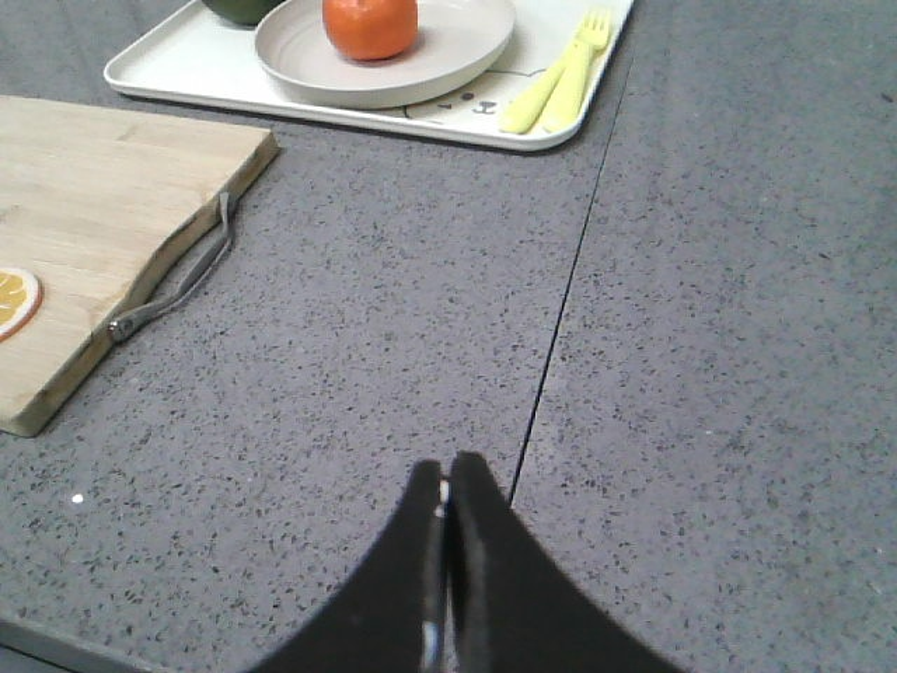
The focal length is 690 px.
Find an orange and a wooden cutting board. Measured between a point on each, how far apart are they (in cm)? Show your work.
Orange: pixel (369, 28), depth ~ 50.5 cm
Wooden cutting board: pixel (110, 189), depth ~ 42.7 cm
Difference across the image ~ 20.0 cm
Depth difference = 50.5 - 42.7 = 7.8 cm
Straight-line distance = sqrt(difference across the image**2 + depth difference**2) = sqrt(20.0**2 + 7.8**2) = 21.5 cm
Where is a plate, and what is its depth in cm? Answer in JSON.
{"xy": [463, 34], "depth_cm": 57.0}
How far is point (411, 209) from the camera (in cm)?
42.0
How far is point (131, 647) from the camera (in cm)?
25.3
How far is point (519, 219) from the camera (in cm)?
40.5
